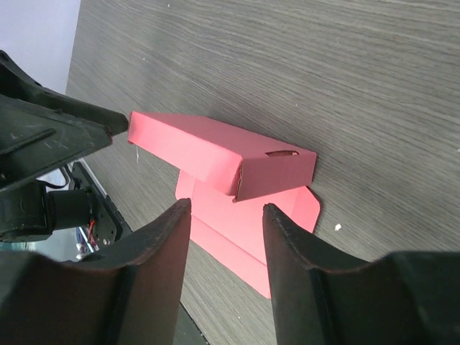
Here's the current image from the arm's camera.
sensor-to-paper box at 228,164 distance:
0.153 metres.
